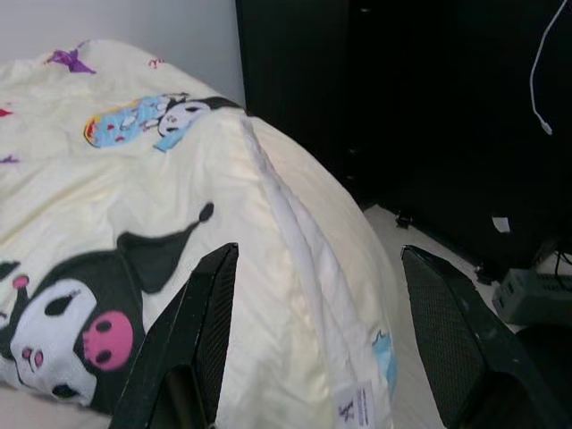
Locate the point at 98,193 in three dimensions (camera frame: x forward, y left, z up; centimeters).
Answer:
(37.0, 19.0, 1.8)

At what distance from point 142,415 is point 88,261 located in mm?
274

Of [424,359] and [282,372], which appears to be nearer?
[424,359]

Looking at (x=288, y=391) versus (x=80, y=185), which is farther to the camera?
(x=80, y=185)

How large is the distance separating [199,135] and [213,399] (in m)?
0.33

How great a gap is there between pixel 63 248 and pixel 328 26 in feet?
2.36

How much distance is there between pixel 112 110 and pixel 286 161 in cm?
34.6

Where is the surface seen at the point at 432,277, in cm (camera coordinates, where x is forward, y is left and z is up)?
(9.2, -3.7, -1.7)

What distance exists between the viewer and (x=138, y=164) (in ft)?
1.32

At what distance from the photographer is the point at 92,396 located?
10.11 inches

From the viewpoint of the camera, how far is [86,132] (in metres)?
0.56

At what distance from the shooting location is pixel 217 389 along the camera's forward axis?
0.09 meters

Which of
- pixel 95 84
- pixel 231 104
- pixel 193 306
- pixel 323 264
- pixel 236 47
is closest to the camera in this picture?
pixel 193 306

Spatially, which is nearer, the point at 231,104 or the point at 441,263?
the point at 441,263

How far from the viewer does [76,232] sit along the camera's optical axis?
0.33 m

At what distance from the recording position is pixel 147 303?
0.864ft

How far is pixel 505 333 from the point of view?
0.236 ft

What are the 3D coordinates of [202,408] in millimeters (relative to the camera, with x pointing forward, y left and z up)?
(75, 17, -41)

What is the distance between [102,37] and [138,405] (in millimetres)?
1009

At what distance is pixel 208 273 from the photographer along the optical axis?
87mm

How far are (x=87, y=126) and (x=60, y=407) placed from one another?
432mm

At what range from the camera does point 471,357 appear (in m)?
0.07

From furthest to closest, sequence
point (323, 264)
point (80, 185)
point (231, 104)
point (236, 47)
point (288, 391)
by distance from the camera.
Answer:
point (236, 47), point (231, 104), point (80, 185), point (323, 264), point (288, 391)
